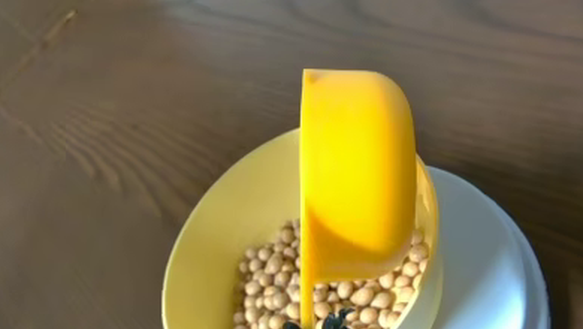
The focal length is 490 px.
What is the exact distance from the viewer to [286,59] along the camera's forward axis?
1.407 ft

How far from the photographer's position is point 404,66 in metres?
0.346

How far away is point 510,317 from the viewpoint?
17.1 centimetres

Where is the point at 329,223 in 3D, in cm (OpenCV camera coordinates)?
(0.9, 1.3, 10.9)

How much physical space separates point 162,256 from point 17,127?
433 millimetres

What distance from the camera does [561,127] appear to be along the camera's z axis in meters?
0.254

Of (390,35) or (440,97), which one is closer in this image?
(440,97)

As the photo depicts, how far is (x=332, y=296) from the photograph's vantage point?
20.8 centimetres

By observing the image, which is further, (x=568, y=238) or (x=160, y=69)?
(x=160, y=69)

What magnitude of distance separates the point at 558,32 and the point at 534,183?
0.367ft

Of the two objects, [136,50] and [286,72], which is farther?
[136,50]

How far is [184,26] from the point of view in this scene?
23.02 inches

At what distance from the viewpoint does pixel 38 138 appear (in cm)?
60.1

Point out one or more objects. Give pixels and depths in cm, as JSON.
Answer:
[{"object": "scoop", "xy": [353, 172], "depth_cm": 11.1}]

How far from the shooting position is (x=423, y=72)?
1.092 ft

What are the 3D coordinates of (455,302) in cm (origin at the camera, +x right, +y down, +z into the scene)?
(6.3, 5.3, 18.3)

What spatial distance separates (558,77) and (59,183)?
456 mm

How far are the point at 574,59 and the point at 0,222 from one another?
21.22 inches
